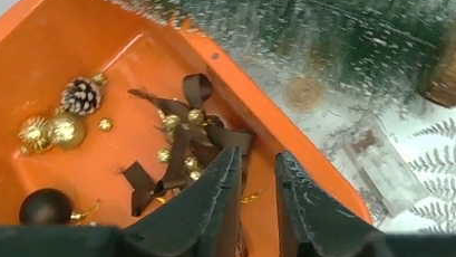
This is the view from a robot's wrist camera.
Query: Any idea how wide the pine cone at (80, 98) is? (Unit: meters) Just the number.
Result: 0.038
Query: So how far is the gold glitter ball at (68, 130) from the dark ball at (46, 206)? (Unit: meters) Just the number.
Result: 0.079
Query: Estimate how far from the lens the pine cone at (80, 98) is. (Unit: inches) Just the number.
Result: 17.6
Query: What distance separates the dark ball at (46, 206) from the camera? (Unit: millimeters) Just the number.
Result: 410
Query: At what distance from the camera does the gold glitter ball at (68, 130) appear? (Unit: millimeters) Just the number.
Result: 447
